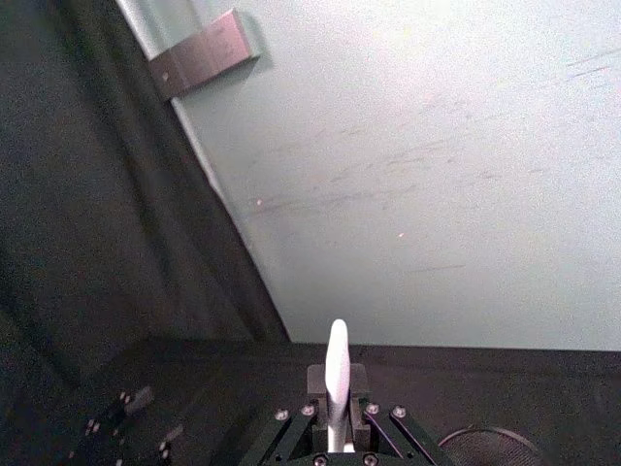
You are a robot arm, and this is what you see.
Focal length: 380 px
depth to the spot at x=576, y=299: 0.719m
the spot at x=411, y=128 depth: 0.702m
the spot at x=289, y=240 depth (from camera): 0.948m
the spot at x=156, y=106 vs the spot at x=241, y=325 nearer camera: the spot at x=156, y=106
